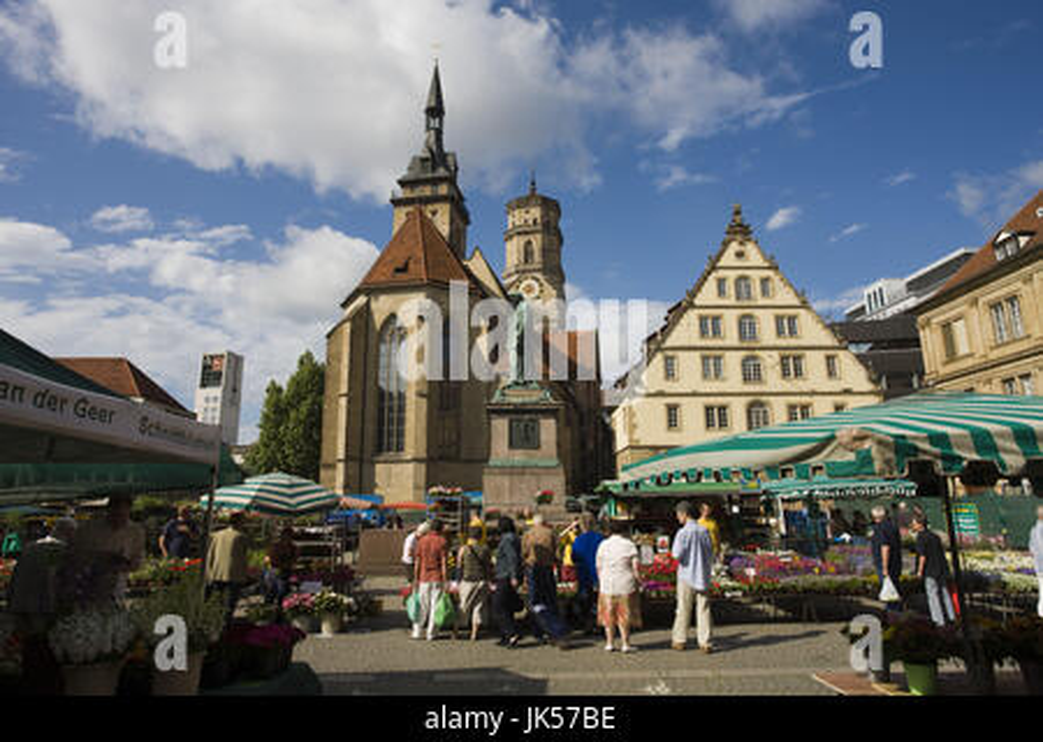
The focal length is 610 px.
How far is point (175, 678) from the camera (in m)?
3.613
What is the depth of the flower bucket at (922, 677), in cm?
500.4
